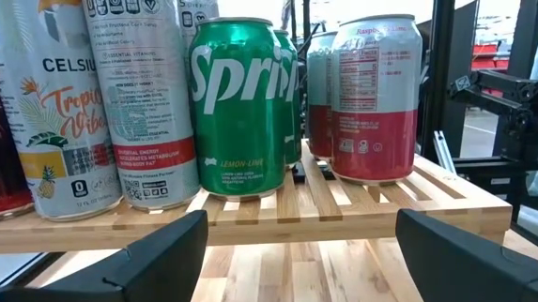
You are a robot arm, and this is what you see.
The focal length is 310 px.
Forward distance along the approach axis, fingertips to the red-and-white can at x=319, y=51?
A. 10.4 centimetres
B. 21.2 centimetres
B

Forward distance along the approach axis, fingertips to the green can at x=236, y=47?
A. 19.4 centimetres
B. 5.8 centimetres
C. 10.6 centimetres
C

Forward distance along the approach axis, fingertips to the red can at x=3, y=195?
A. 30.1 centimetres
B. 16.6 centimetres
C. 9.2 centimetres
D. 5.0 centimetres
C

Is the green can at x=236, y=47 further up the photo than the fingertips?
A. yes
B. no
A

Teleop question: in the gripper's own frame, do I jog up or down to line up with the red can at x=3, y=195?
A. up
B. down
B

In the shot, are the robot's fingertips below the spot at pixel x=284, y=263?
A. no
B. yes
A

